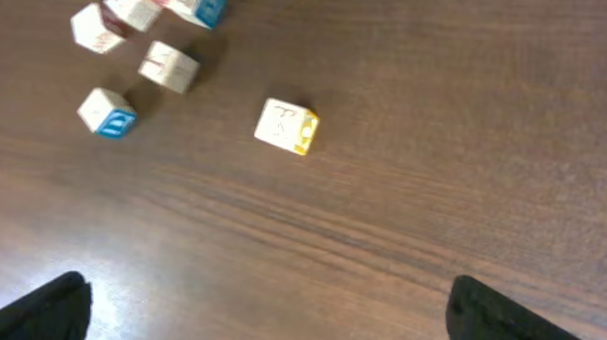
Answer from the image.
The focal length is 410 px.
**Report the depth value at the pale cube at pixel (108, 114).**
That's 34.8 cm.

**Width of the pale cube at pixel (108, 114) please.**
Looks like 4.5 cm.

